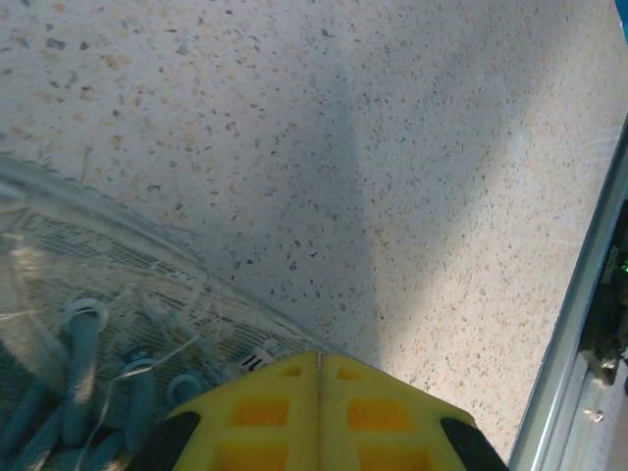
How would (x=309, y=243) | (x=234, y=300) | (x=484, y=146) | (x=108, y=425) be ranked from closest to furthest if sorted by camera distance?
(x=108, y=425), (x=234, y=300), (x=309, y=243), (x=484, y=146)

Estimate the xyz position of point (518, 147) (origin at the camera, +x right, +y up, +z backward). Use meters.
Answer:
(0.155, 0.066, -0.287)

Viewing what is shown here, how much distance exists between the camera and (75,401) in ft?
0.251

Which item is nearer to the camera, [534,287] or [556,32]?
[534,287]

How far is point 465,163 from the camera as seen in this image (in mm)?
246

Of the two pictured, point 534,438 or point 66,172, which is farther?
point 534,438

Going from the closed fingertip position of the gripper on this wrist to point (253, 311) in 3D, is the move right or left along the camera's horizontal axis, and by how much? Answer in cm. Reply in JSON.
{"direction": "left", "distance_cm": 1.8}

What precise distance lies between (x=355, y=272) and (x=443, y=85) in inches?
5.22

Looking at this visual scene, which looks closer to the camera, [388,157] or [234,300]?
[234,300]

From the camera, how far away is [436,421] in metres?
0.062

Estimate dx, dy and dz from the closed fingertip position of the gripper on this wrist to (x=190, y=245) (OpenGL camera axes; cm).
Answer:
(-4.7, 3.0, -4.9)

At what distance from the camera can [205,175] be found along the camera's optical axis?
14.6 centimetres

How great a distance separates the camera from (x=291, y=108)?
0.554 ft

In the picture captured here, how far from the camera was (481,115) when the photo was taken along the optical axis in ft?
0.845

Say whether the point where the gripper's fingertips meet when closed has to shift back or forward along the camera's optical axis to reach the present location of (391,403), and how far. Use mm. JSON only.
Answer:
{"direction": "back", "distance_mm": 23}

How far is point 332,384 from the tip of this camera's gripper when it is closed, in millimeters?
20

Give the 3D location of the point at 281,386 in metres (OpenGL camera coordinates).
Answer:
(-0.006, -0.029, -0.073)

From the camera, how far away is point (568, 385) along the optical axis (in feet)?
1.082

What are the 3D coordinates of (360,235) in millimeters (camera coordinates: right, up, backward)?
(23, -1, -191)

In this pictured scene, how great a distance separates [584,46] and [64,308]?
1.540ft

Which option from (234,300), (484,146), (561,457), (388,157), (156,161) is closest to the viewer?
(234,300)

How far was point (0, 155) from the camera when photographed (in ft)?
0.361

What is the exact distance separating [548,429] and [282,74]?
335mm

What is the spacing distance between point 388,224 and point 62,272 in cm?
15.4

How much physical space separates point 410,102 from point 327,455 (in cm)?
20.0

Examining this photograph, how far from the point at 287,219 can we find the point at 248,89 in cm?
5.6

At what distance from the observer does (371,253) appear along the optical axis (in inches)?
7.68
